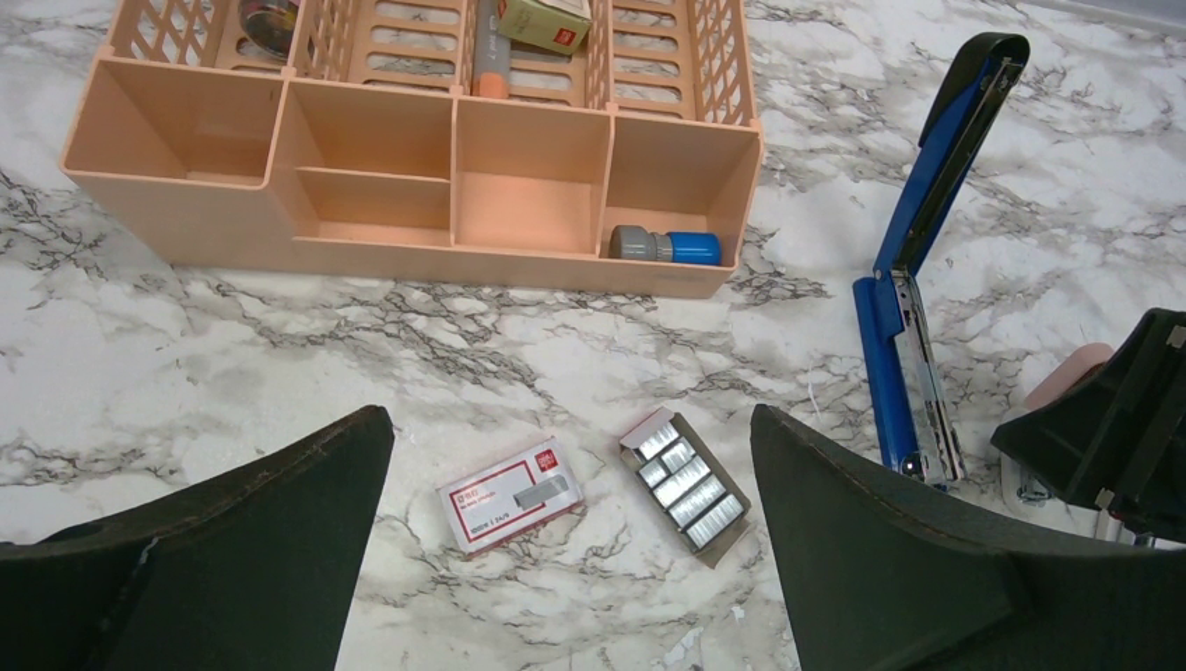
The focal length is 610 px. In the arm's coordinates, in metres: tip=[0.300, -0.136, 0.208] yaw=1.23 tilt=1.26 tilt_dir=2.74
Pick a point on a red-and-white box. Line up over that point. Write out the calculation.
Red-and-white box: at (499, 502)
Spot straight below the gripper: (520, 505)
Offset right in the image: about -0.011 m
Offset up in the image: about 0.001 m
Image right, in the arm's axes = (cos(yaw), sin(yaw)) = (cos(1.23), sin(1.23)) = (0.334, 0.942)
Image up, in the arm's axes = (-sin(yaw), cos(yaw)) = (-0.942, 0.334)
Move = offset right * image right + offset up * image up = -0.011 * (0.334, 0.942) + 0.001 * (-0.942, 0.334) = (-0.005, -0.010) m
New position = tip + move = (0.300, -0.136) + (-0.005, -0.010) = (0.295, -0.146) m
Distance to move = sqrt((-0.005)^2 + (-0.010)^2) = 0.011 m
Lined up already (within 0.02 m)? 0.011 < 0.02, so yes
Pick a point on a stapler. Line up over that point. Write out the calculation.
Stapler: at (916, 432)
Spot straight below the gripper: (520, 505)
Offset right in the image: about 0.234 m
Offset up in the image: about 0.045 m
Image right, in the arm's axes = (cos(yaw), sin(yaw)) = (cos(1.23), sin(1.23)) = (0.334, 0.942)
Image up, in the arm's axes = (-sin(yaw), cos(yaw)) = (-0.942, 0.334)
Move = offset right * image right + offset up * image up = 0.234 * (0.334, 0.942) + 0.045 * (-0.942, 0.334) = (0.036, 0.235) m
New position = tip + move = (0.300, -0.136) + (0.036, 0.235) = (0.336, 0.099) m
Distance to move = sqrt(0.036^2 + 0.235^2) = 0.238 m
Lined up already (within 0.02 m)? 0.238 >= 0.02, so no
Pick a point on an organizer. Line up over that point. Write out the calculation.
Organizer: at (334, 199)
Spot straight below the gripper: (520, 505)
Offset right in the image: about -0.109 m
Offset up in the image: about 0.158 m
Image right, in the arm's axes = (cos(yaw), sin(yaw)) = (cos(1.23), sin(1.23)) = (0.334, 0.942)
Image up, in the arm's axes = (-sin(yaw), cos(yaw)) = (-0.942, 0.334)
Move = offset right * image right + offset up * image up = -0.109 * (0.334, 0.942) + 0.158 * (-0.942, 0.334) = (-0.185, -0.050) m
New position = tip + move = (0.300, -0.136) + (-0.185, -0.050) = (0.115, -0.186) m
Distance to move = sqrt((-0.185)^2 + (-0.050)^2) = 0.192 m
Lined up already (within 0.02 m)? 0.192 >= 0.02, so no
